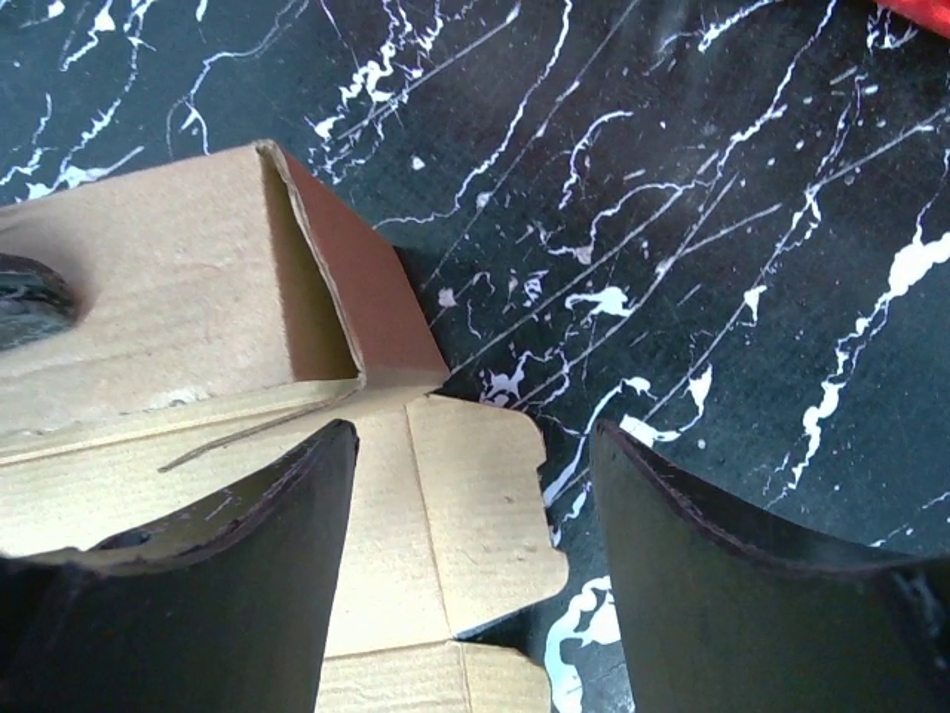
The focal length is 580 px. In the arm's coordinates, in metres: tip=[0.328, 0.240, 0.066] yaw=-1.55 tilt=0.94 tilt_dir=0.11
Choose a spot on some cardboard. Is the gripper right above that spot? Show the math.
Cardboard: at (213, 312)
Spot straight below the gripper: (491, 430)
Gap right in the picture ≈ -0.047 m
Gap up in the picture ≈ 0.028 m
Picture right, in the arm's axes = (cos(yaw), sin(yaw)) = (cos(-1.55), sin(-1.55)) = (0.021, -1.000)
Picture up, in the arm's axes = (-sin(yaw), cos(yaw)) = (1.000, 0.021)
Move = gap right × picture right + gap up × picture up = -0.047 × (0.021, -1.000) + 0.028 × (1.000, 0.021) = (0.027, 0.048) m
Target = tip + move = (0.328, 0.240) + (0.027, 0.048) = (0.355, 0.288) m
Distance to move = √(0.027² + 0.048²) = 0.055 m
Lined up (within 0.02 m)? 0.055 ≥ 0.02, so no
